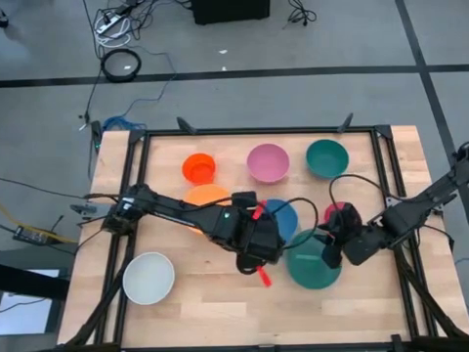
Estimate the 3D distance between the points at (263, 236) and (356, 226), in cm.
29.4
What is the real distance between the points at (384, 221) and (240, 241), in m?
0.344
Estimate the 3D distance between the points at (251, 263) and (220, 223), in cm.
21.1
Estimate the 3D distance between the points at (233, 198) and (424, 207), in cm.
44.1
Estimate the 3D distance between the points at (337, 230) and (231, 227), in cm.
30.6
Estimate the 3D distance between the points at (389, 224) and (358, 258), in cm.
10.7
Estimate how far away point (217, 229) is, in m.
0.583
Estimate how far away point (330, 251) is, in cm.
79.2
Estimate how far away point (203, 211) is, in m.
0.608
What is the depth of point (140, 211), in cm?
62.8
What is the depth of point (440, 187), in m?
0.691
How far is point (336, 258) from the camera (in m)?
0.801
